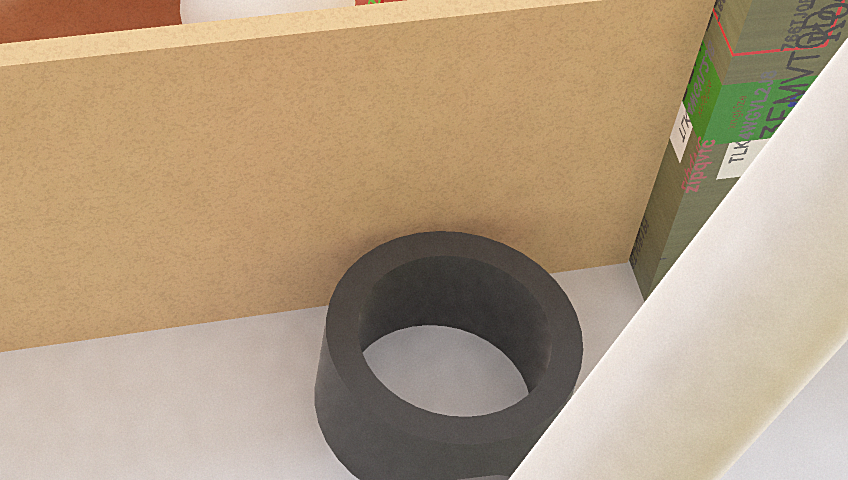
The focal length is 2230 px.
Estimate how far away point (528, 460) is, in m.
0.601
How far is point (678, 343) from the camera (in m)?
0.526
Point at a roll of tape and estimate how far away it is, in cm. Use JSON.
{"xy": [457, 298], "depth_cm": 91.0}
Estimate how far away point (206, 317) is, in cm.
90.8
